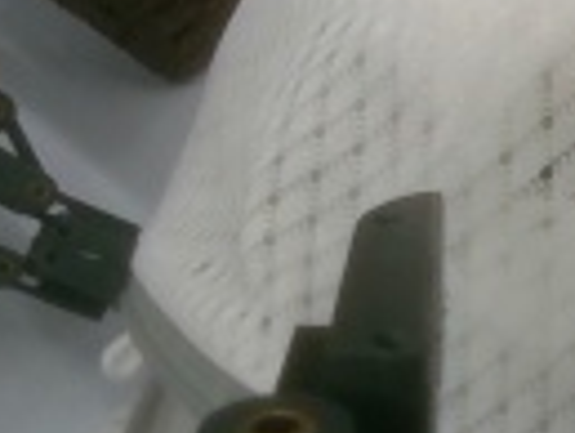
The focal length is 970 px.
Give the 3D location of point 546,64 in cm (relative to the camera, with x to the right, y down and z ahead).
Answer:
(4.0, -2.3, 14.5)

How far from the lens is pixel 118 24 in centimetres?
32.4

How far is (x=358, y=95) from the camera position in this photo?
0.538 ft

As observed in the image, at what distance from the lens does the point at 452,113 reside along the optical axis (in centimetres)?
15.3

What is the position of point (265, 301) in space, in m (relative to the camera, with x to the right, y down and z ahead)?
(-0.003, 0.014, 0.166)

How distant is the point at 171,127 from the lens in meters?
0.327

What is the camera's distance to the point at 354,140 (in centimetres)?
16.3

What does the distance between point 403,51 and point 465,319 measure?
0.046m

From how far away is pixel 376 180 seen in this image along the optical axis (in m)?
0.159

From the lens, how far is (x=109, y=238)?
0.864ft

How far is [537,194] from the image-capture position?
0.476 ft

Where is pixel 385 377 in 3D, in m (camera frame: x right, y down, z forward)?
(0.008, 0.012, 0.074)

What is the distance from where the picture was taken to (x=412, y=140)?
6.17 inches

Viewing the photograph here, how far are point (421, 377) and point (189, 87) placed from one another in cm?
26.8
